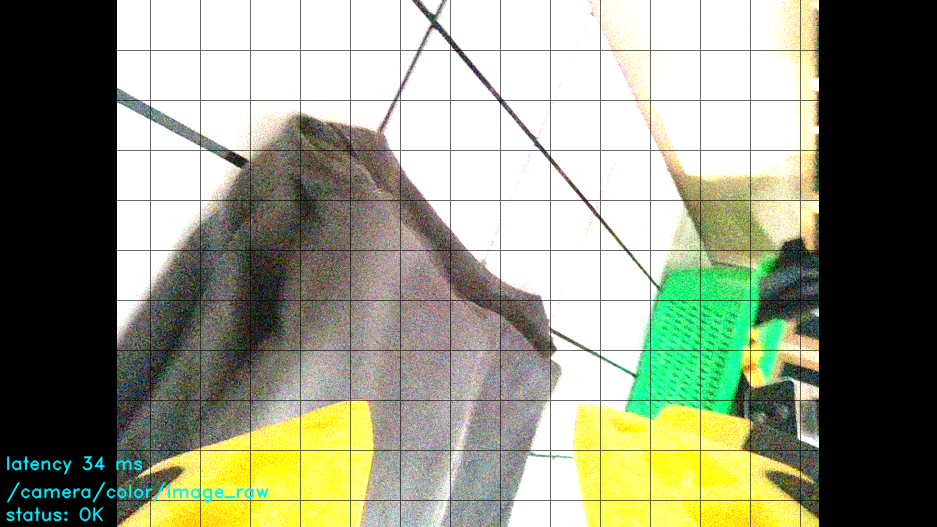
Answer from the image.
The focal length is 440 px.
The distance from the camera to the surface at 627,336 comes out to 45 cm.
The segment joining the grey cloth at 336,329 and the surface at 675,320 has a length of 40 cm.
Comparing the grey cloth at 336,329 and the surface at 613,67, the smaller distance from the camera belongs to the grey cloth at 336,329.
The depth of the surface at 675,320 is 46 cm.
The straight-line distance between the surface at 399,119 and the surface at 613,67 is 20 cm.
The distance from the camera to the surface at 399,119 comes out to 20 cm.
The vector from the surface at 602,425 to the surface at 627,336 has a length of 40 cm.
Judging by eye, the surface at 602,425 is 8 cm from the camera.
